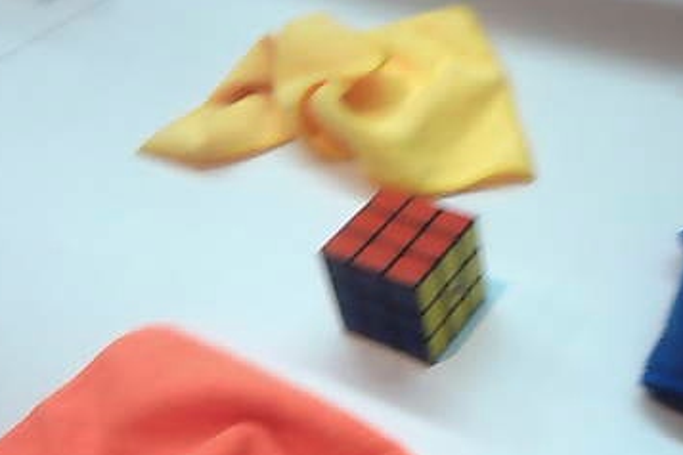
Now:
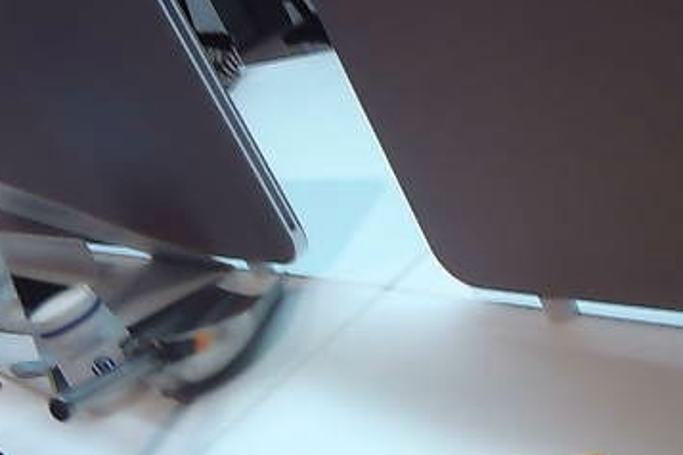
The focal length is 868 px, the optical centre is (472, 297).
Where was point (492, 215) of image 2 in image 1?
out of view
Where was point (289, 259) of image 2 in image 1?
out of view
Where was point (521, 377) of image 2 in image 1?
out of view
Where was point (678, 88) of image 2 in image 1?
out of view
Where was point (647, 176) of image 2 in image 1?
out of view
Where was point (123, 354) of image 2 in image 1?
out of view
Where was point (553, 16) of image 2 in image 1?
out of view
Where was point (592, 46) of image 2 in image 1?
out of view
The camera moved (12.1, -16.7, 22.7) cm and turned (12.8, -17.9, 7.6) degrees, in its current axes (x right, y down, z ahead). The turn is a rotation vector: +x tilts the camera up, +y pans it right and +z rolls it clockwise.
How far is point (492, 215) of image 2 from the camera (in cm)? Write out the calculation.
Match in image 1: out of view, so can't triangulate
Depth ≈ 57.3 cm
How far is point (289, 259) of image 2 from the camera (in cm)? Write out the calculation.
Match in image 1: out of view, so can't triangulate
Depth ≈ 81.3 cm
